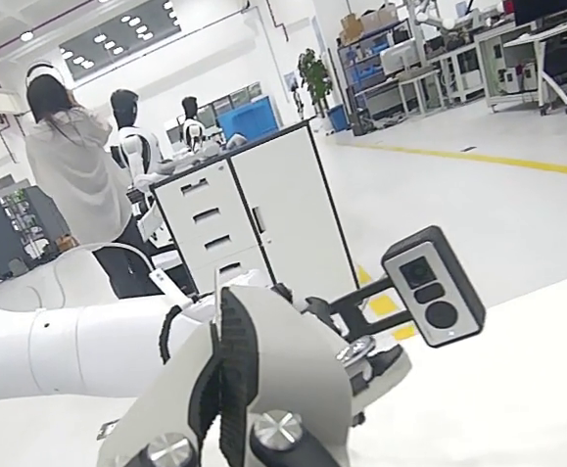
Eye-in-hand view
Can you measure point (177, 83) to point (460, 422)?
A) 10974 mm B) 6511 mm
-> B) 6511 mm
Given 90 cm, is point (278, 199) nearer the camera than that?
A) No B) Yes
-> A) No
